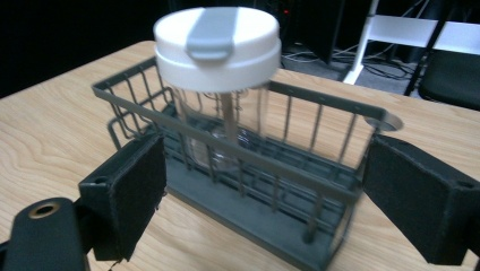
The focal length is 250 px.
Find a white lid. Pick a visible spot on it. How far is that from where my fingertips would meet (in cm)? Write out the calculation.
Where the fingertips would meet: at (259, 149), depth ≈ 11.2 cm
White lid: at (219, 47), depth ≈ 12.9 cm
Ahead = object depth − fingertip depth = 12.9 − 11.2 = 1.7 cm
Right of the fingertips ≈ -2.0 cm
Down from the fingertips ≈ -5.2 cm
Straight-line distance = √(ahead² + right² + down²) = √(1.7² + (-2.0)² + (-5.2)²) = 5.8 cm
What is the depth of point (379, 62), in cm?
183.4
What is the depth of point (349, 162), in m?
0.281
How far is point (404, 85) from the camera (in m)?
1.572
